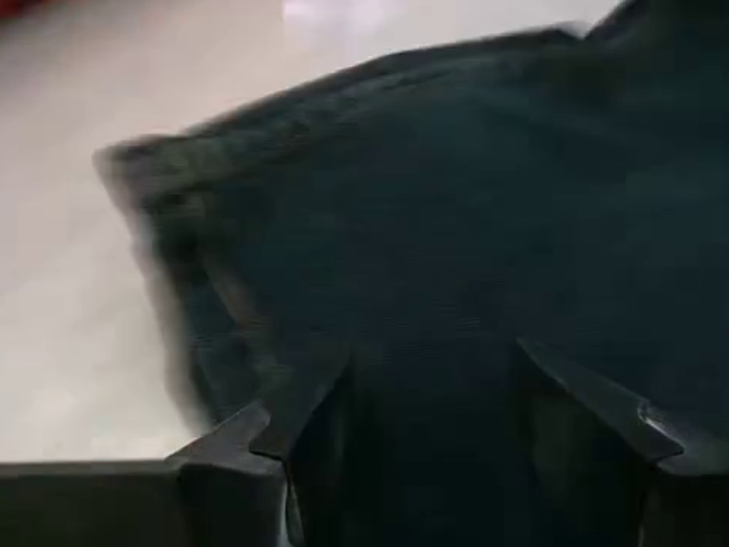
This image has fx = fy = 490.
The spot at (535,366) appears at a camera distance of 0.088 meters.
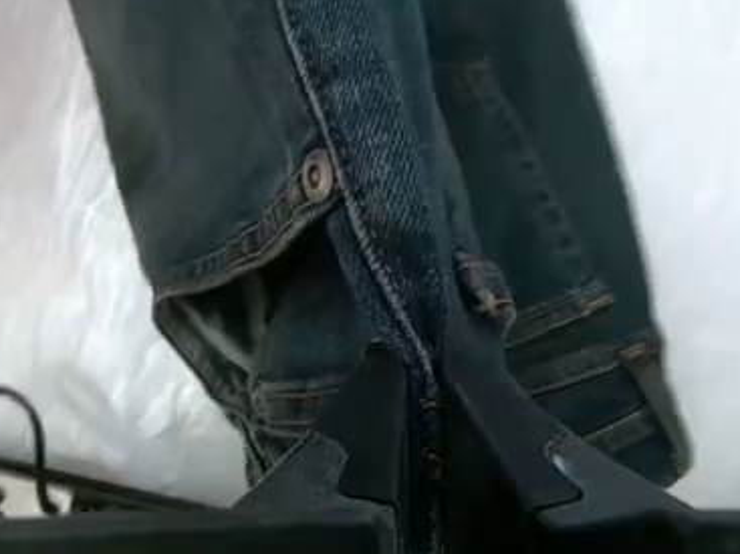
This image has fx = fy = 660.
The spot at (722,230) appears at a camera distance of 0.362 meters.
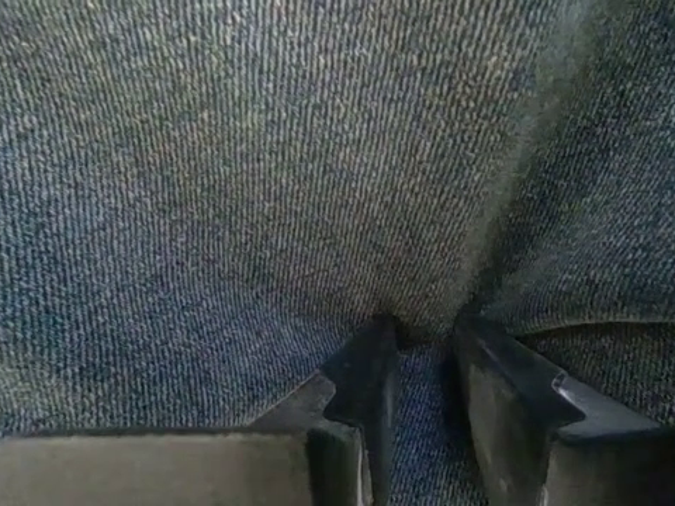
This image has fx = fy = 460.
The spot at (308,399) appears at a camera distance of 0.066 meters.
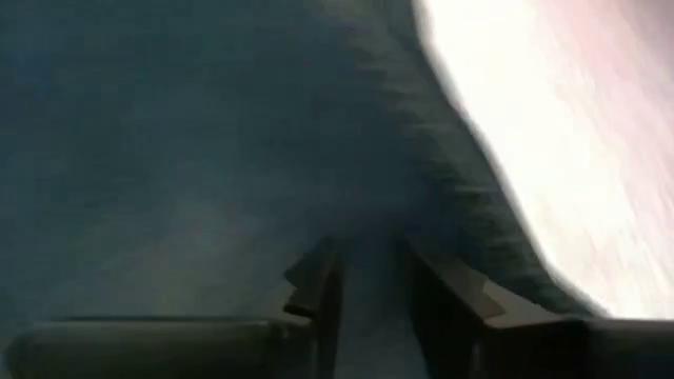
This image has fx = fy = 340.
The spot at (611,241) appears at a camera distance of 0.166 meters.
